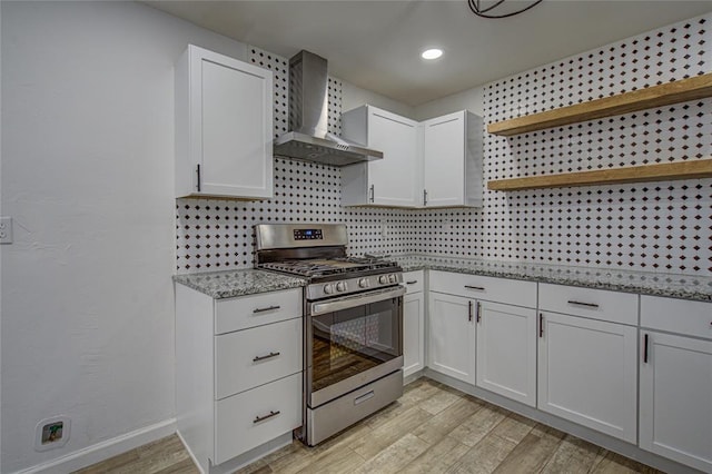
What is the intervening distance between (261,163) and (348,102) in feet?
4.14

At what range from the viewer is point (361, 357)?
2.23 metres

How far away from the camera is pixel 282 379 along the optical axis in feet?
6.20

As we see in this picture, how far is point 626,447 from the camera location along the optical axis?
6.23 feet

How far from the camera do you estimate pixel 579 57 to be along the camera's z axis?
251cm

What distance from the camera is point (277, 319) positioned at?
1861 millimetres

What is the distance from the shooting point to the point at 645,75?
2.25 m

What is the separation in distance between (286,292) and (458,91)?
255cm

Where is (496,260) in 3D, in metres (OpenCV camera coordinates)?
(1.23, 0.21, 2.97)

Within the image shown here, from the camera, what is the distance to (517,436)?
209 centimetres

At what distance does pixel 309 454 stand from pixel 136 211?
5.58 feet

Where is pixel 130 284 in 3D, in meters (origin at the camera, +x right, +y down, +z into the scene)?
(-1.29, 0.27, 1.95)

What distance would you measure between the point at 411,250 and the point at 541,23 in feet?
7.28

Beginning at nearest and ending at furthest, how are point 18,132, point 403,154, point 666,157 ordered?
point 18,132
point 666,157
point 403,154

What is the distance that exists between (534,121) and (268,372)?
2.48 m

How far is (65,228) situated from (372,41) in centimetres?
216

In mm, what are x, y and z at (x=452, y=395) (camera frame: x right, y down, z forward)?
(733, 1208, 2596)

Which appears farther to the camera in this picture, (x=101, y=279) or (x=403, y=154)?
(x=403, y=154)

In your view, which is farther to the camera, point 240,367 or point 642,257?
point 642,257

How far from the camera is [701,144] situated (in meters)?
2.06

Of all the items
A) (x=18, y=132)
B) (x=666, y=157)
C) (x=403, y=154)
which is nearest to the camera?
(x=18, y=132)

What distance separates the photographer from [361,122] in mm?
2781
